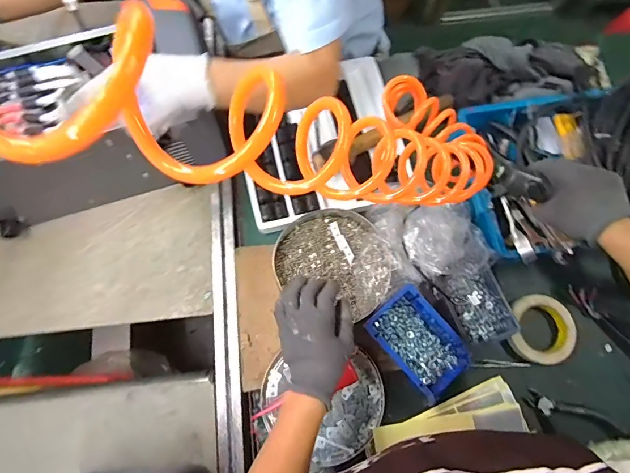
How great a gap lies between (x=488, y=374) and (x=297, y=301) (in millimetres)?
375

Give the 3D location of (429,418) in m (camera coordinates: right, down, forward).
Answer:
(0.182, 0.289, 0.621)

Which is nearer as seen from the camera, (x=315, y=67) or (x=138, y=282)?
(x=315, y=67)

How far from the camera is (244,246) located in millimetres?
691

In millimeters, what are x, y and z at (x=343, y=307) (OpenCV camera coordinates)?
(36, 90, 495)

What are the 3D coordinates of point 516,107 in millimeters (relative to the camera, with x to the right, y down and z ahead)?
(362, -232, 697)

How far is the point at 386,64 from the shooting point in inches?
30.79

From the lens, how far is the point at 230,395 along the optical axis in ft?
2.132

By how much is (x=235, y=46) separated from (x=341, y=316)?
0.519 m

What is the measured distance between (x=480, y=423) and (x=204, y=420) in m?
0.440

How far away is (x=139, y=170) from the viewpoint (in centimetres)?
66.4

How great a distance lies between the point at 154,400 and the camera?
63.8 centimetres

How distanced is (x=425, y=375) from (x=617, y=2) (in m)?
2.207

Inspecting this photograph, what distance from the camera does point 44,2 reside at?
0.663 m

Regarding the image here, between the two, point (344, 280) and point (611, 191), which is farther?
point (344, 280)

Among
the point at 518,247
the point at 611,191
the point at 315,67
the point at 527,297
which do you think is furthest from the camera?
the point at 527,297

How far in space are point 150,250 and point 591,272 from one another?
79.9cm

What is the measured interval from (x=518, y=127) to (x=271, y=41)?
1.534ft

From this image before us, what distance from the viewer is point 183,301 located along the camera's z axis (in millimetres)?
679

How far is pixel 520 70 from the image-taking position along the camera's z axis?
745 mm

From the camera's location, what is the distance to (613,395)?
2.138 feet

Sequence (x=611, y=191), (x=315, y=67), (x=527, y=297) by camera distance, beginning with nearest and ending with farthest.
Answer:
(x=611, y=191)
(x=315, y=67)
(x=527, y=297)

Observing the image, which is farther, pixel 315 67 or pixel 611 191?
pixel 315 67
